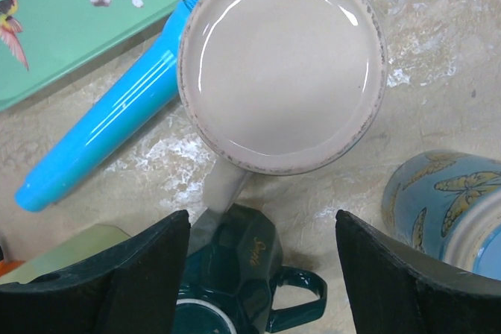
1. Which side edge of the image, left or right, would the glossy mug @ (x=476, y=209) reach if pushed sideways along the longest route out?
Left.
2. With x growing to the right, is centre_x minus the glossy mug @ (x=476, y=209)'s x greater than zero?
No.
